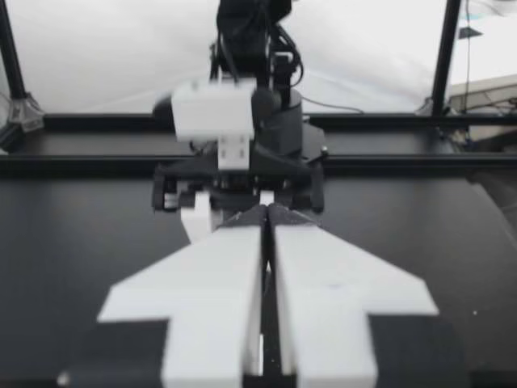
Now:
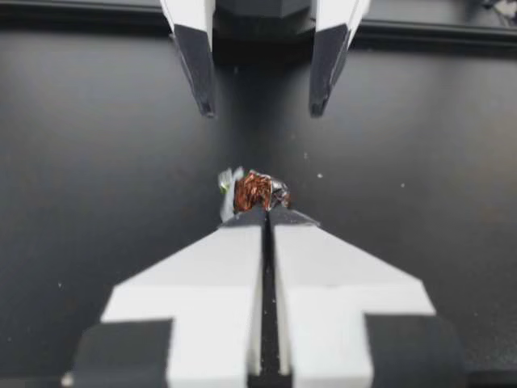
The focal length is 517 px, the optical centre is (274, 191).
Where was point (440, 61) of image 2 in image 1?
[407, 182]
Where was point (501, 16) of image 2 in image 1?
[454, 145]
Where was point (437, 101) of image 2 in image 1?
[405, 212]
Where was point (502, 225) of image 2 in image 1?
[457, 299]
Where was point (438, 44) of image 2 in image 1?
[405, 169]
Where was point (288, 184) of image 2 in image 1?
hidden
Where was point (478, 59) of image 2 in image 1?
[437, 179]
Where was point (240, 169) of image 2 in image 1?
hidden
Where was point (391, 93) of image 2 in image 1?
[369, 209]
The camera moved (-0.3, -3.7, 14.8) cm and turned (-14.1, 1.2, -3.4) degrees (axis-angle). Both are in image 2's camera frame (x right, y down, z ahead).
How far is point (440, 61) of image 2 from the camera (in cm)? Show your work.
In image 1: (407, 182)
Lens distortion: small
Without the rotation = (407, 182) rotated by (14.1, -1.2, 3.4) degrees = (404, 60)
Shift in x = 404 - 440 = -36 px
Pixels from centre = 404 - 274 = 130 px
Depth = (focal length * move right - pixels from centre * move ahead) / shift = (517 * (-0.3) - 130 * 14.8) / (-36) = (-155.1 - 1924) / (-36) = -2079.1 / (-36) = 57.8 cm
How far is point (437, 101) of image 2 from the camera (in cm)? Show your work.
In image 1: (405, 212)
Lens distortion: small
Without the rotation = (405, 212) rotated by (14.1, -1.2, 3.4) degrees = (398, 91)
Shift in x = 398 - 437 = -39 px
Pixels from centre = 398 - 274 = 124 px
Depth = (focal length * move right - pixels from centre * move ahead) / shift = (517 * (-0.3) - 124 * 14.8) / (-39) = (-155.1 - 1835.2) / (-39) = -1990.3 / (-39) = 51.0 cm
